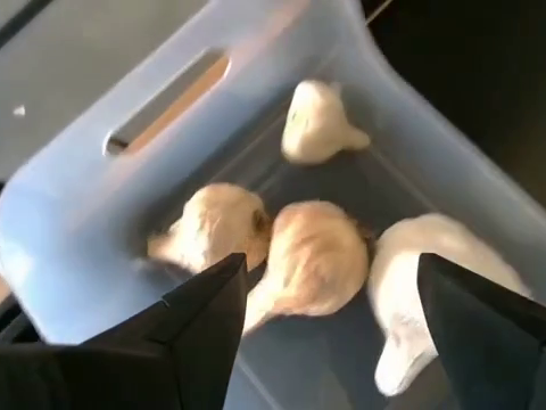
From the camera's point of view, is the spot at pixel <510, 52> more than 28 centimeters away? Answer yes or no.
no
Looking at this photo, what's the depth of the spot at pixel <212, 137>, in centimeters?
roughly 18.1 centimeters
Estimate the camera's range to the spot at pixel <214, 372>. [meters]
roughly 0.078 meters
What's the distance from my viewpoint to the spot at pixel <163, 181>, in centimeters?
roughly 17.6 centimeters
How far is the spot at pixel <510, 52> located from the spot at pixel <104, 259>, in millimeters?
roughly 218 millimeters
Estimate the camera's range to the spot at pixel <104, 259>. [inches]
roughly 6.5 inches
